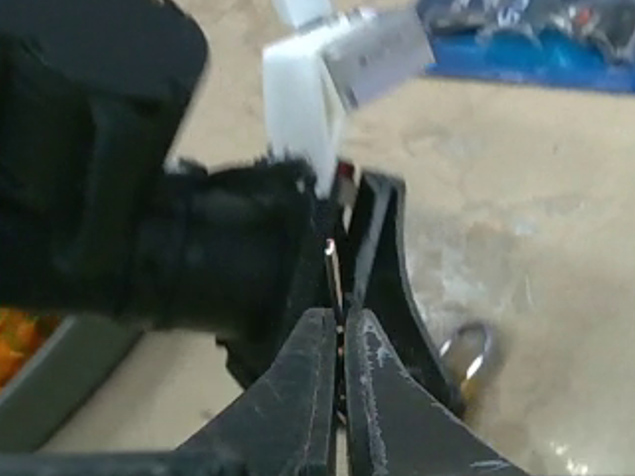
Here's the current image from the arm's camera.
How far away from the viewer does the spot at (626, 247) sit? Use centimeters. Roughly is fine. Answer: Around 36 cm.
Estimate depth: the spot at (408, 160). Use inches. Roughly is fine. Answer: Around 18 in.
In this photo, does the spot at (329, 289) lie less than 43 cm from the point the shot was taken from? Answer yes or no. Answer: Yes.
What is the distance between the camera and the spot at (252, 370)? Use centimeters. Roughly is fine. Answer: Around 30 cm.
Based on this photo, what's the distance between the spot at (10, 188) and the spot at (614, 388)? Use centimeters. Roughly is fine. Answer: Around 25 cm.
